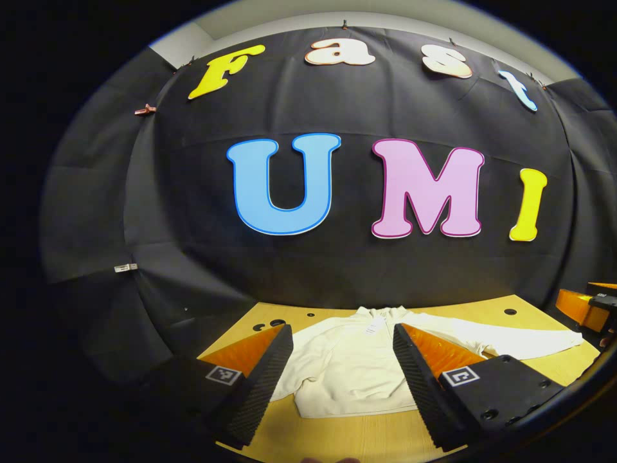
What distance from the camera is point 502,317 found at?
1.305ft

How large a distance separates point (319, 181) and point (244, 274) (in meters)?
0.463

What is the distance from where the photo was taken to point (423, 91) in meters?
0.438

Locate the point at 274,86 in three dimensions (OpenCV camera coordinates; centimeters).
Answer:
(-14.5, -54.9, 52.5)

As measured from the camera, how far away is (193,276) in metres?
0.729

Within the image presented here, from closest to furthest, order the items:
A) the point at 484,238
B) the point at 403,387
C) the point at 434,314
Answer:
the point at 403,387
the point at 484,238
the point at 434,314

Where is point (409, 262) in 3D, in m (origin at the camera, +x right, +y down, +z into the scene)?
(0.309, 0.110, 0.571)

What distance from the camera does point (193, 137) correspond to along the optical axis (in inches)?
23.70

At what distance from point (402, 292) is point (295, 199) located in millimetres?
491

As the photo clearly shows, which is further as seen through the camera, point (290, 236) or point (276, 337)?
point (290, 236)

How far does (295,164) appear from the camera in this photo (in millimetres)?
555

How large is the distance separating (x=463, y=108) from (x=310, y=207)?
0.644 meters

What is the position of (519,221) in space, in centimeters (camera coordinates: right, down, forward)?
(70.6, -4.6, 41.8)

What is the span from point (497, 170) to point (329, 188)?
56.0cm

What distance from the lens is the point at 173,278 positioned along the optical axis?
685mm

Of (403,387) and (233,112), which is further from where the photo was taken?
(233,112)

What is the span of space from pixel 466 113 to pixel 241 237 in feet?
2.950

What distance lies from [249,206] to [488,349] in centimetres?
80.4

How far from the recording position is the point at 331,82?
1.621 feet

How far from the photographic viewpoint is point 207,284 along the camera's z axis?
0.751 metres

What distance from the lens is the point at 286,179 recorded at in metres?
0.571

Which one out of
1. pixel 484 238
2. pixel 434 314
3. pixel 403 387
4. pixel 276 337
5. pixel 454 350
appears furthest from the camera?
pixel 434 314

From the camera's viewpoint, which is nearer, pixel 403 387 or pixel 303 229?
pixel 403 387
